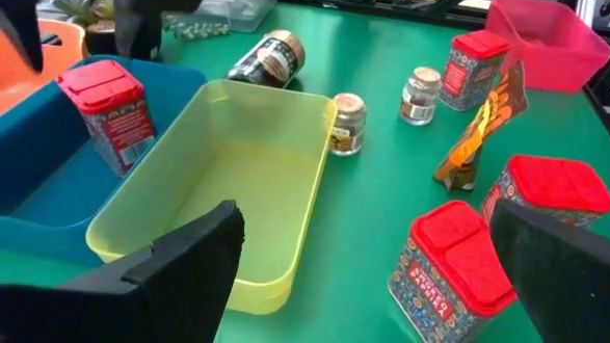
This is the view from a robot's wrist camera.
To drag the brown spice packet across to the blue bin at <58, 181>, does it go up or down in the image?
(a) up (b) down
b
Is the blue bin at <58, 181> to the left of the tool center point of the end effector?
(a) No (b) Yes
b
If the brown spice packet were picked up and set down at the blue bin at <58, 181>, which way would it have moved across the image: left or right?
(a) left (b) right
a
